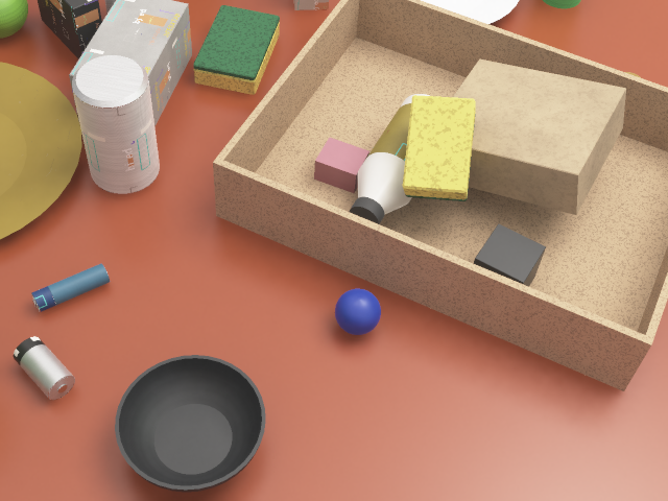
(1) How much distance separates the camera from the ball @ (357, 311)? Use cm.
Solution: ~82.3 cm
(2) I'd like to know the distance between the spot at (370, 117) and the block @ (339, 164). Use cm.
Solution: ~10.1 cm
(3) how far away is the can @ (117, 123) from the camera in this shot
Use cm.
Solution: ~85.4 cm
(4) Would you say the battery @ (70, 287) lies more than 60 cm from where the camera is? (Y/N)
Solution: Y
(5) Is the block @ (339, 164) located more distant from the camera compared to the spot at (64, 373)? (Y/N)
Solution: Y
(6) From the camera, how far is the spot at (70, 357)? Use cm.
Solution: ~82.2 cm
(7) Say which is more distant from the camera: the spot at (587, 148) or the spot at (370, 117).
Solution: the spot at (370, 117)
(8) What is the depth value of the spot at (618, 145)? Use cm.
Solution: ~100.5 cm
